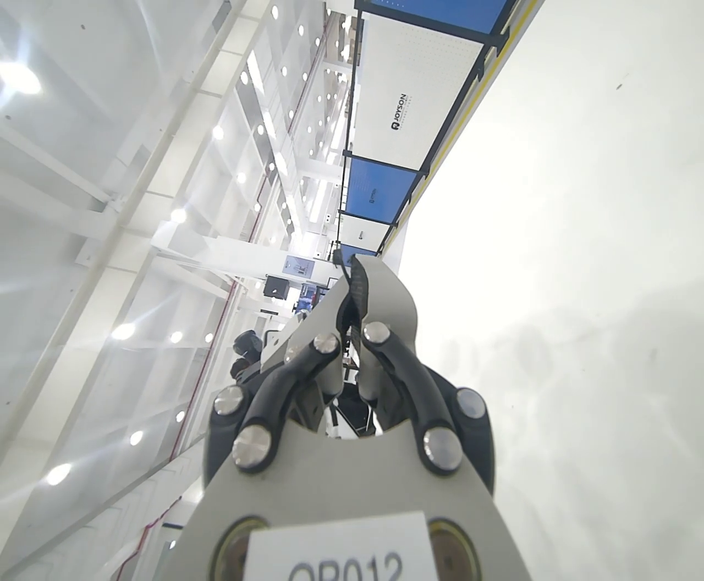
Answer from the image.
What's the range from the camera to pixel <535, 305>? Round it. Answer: 20 cm
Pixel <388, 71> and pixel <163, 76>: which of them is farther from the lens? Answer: pixel <163, 76>
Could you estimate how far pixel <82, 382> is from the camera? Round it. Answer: 394 cm
